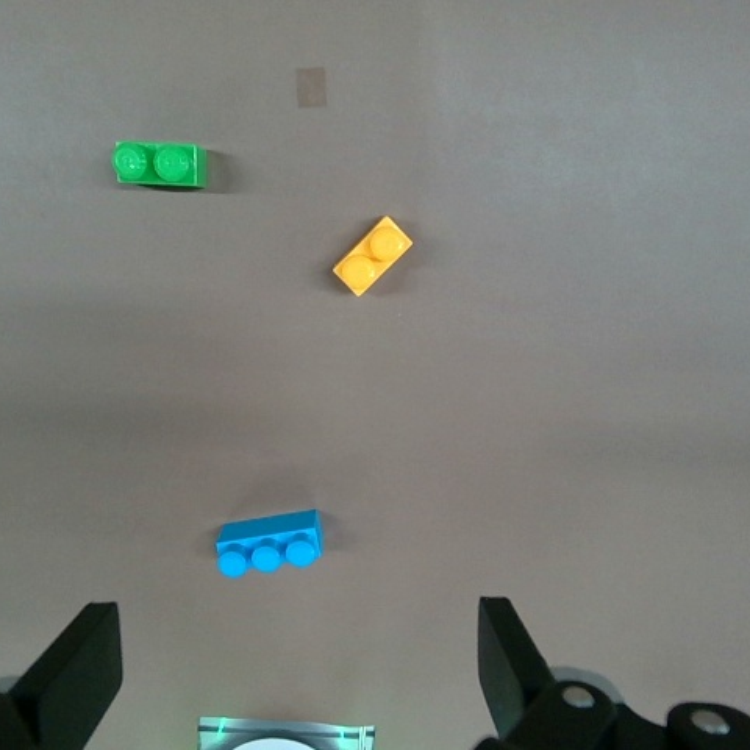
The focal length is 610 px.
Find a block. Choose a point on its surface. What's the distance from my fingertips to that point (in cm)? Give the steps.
Where the fingertips would meet: pixel (302, 610), depth ≈ 16.4 cm
Block: pixel (386, 242), depth ≈ 48.5 cm
Ahead = object depth - fingertip depth = 48.5 - 16.4 = 32.1 cm
Right of the fingertips ≈ 4.7 cm
Down from the fingertips ≈ -17.3 cm
Total distance = √(ahead² + right² + down²) = √(32.1² + 4.7² + (-17.3)²) = 36.8 cm
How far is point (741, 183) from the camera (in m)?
0.511
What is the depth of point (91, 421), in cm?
57.3
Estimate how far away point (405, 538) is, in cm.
60.8
